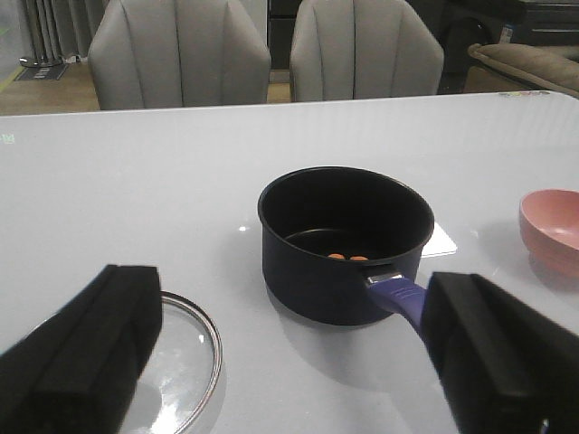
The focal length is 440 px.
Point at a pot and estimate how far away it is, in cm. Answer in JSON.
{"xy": [356, 214], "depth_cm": 50.7}
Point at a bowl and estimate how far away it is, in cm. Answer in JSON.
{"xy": [547, 212], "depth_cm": 53.3}
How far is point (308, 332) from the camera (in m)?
0.409
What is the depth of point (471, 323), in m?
0.086
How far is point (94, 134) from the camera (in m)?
0.755
